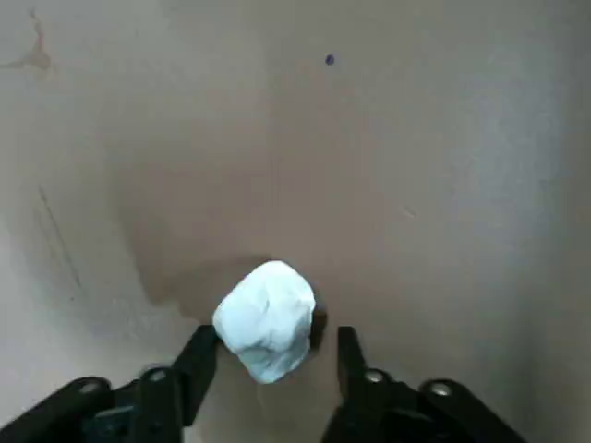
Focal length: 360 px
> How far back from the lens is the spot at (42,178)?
13.1 cm.
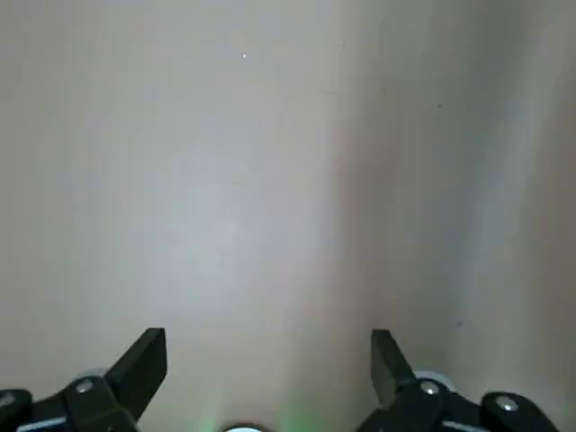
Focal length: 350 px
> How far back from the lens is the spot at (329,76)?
57.6 cm.
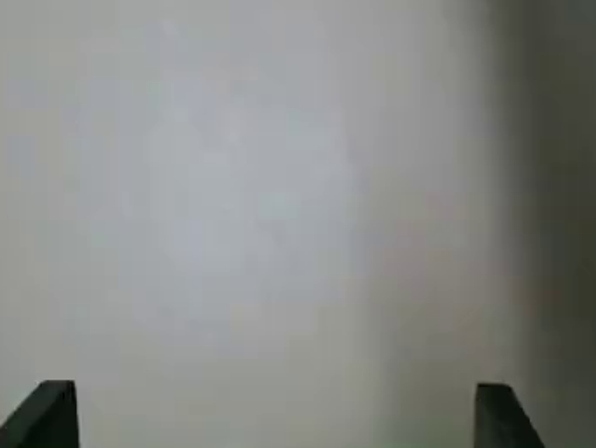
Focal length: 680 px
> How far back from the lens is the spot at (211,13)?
58.6 cm.
